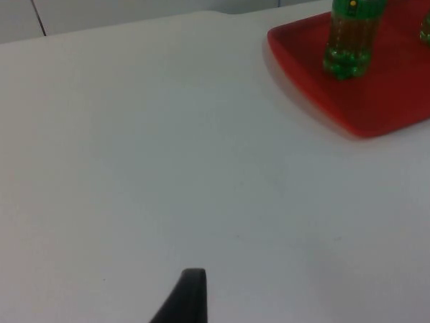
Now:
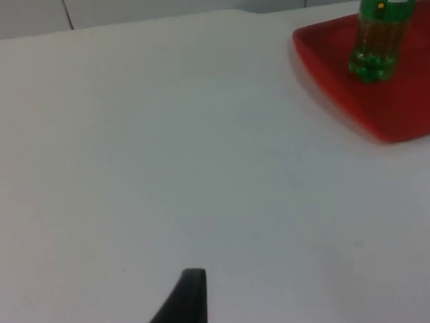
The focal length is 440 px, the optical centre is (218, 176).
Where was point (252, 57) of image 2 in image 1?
[227, 57]
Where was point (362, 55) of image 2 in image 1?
[335, 53]
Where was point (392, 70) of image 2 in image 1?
[365, 66]
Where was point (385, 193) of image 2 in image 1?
[363, 188]
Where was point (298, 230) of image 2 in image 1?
[279, 228]
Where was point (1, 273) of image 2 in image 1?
out of view
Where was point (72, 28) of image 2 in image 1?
[45, 34]
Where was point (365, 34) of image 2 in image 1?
[338, 32]
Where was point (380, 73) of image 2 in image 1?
[354, 69]
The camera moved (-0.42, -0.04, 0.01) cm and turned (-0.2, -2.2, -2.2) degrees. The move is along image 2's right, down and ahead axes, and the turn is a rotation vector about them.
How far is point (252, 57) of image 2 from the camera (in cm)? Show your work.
Same point in image 1: (227, 57)
Lens distortion: small
Without the rotation = (227, 57) rotated by (0.2, 2.2, 2.2) degrees = (249, 56)
Parallax in x = 249 − 252 = -3 px, too small to triangulate
Estimated depth ≈ 66.3 cm
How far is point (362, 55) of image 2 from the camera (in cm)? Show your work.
Same point in image 1: (335, 53)
Lens distortion: small
Without the rotation = (335, 53) rotated by (0.2, 2.2, 2.2) degrees = (358, 55)
Parallax in x = 358 − 362 = -4 px, too small to triangulate
Estimated depth ≈ 58.4 cm
